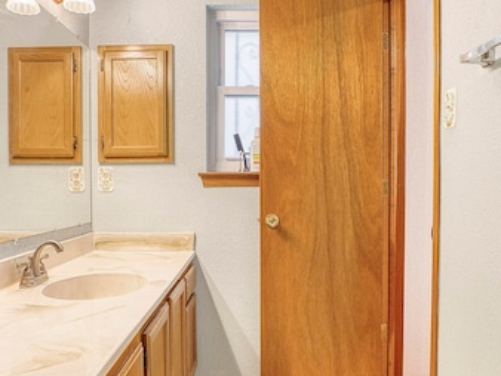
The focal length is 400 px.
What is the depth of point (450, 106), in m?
1.39
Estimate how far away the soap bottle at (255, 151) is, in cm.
225.2
